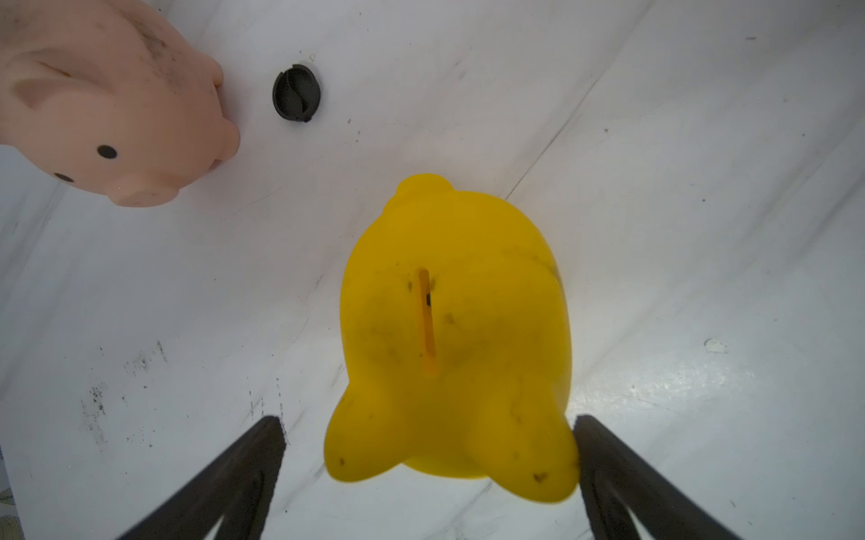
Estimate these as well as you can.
Horizontally, the peach-pink piggy bank at 112,111 is offset from the gripper to the left.
The up/down move of the end effector in its own frame that lines it up with the peach-pink piggy bank at 112,111 is 3 in up.
The gripper's remaining advance to be level with the peach-pink piggy bank at 112,111 is 4 in.
